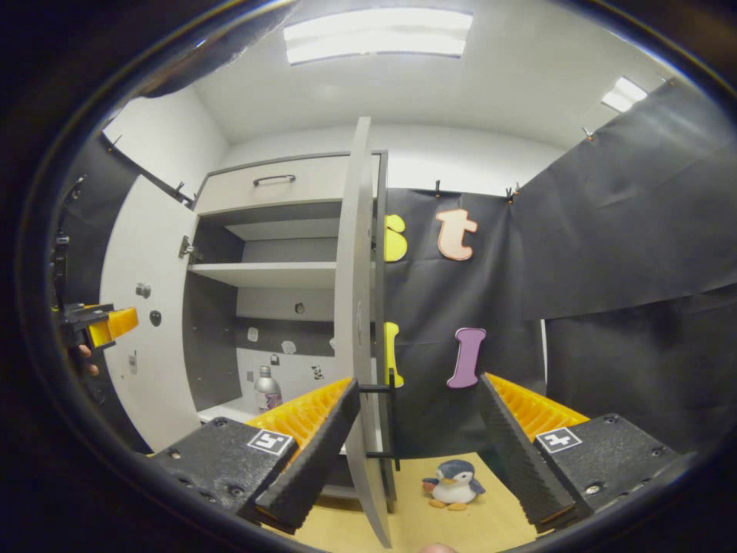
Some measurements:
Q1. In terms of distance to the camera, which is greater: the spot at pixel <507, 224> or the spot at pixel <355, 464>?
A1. the spot at pixel <507, 224>

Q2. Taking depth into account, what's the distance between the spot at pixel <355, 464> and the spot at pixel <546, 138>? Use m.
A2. 2.749 meters

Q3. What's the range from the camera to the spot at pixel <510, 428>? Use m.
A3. 0.072 meters

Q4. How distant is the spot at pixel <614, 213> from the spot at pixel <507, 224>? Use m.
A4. 0.650 meters

